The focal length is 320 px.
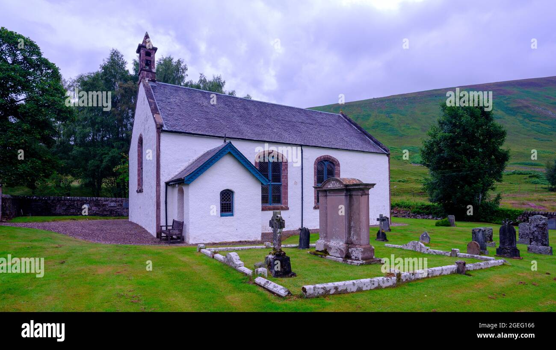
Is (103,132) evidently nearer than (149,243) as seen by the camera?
No

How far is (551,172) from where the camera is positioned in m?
48.9

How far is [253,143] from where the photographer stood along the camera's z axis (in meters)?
20.3

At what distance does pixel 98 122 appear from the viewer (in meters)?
34.6

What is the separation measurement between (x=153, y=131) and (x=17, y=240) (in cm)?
810

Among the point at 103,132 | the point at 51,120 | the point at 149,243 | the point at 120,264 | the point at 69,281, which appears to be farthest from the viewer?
the point at 103,132

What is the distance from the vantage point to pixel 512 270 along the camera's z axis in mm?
10125

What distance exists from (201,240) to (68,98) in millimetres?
18135

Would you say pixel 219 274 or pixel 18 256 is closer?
pixel 219 274

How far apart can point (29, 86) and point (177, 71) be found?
18599 mm

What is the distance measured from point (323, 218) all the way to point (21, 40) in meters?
24.5

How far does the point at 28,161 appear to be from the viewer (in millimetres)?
21125

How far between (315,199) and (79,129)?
89.3ft

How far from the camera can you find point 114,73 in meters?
36.1

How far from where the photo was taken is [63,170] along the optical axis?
3472cm

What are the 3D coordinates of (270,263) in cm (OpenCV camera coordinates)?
(-21, 248, 878)

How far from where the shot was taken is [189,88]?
73.8 feet

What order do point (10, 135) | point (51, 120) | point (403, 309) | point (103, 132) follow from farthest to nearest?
1. point (103, 132)
2. point (51, 120)
3. point (10, 135)
4. point (403, 309)

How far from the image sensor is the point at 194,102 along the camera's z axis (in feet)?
70.1

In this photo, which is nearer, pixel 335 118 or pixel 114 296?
pixel 114 296

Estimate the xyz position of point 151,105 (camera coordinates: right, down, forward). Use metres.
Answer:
(-7.36, -4.07, 18.41)

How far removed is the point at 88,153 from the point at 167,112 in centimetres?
2153

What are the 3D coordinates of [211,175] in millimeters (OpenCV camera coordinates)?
(-3295, 11, 15758)
